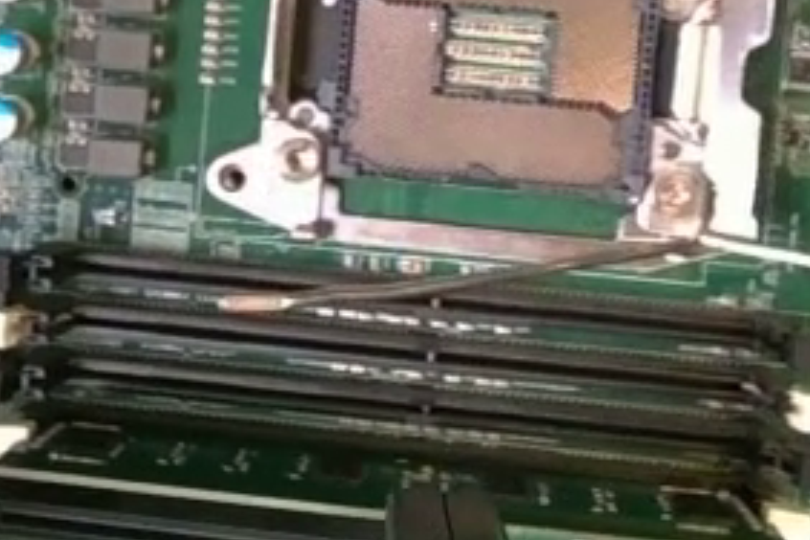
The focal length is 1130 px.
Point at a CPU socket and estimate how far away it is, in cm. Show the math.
Position in the image: (481, 50)
Opposite edges: (344, 40), (654, 63)
Size in the image = √((654 − 344)² + (63 − 40)²) = 311 px
Physical size ≈ 5.8 cm
Depth = focal length × physical size ÷ size in the image = 1130 × 5.8 ÷ 311 = 21.1 cm
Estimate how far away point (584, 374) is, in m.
0.21
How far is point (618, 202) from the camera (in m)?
0.21
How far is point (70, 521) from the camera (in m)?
0.22
